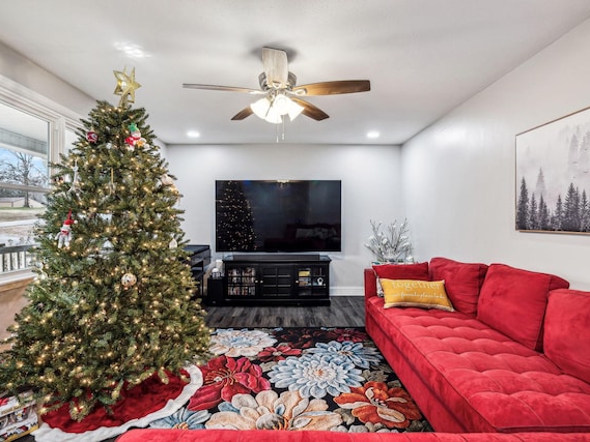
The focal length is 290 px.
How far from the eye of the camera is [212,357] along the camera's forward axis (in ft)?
8.30

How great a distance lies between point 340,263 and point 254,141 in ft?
7.95

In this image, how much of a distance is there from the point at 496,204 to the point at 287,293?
282cm

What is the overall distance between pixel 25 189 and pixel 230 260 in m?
2.53

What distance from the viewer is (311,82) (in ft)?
8.56

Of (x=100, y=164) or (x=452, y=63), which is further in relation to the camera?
(x=452, y=63)

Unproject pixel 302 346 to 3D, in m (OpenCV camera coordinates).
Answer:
(0.07, 1.27, 2.95)

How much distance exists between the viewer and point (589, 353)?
59.5 inches

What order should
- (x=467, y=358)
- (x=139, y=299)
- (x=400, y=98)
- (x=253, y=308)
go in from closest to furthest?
(x=467, y=358) → (x=139, y=299) → (x=400, y=98) → (x=253, y=308)

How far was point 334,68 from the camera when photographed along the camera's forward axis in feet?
7.81

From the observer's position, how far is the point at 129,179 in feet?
6.58

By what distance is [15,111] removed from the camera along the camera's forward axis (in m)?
2.22

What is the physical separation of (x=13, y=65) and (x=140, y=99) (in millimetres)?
990

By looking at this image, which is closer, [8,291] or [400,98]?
[8,291]

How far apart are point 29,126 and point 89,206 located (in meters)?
1.16

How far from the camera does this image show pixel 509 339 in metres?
2.01

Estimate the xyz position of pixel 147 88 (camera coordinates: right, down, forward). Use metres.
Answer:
(-1.38, -1.24, 2.69)

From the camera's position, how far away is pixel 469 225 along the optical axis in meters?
3.07

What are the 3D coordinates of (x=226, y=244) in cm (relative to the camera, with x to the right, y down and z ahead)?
(-110, 38, 463)

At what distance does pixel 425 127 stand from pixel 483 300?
8.32 ft

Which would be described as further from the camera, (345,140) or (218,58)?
(345,140)

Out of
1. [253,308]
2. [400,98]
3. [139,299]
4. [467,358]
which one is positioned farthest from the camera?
[253,308]

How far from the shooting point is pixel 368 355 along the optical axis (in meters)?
2.75
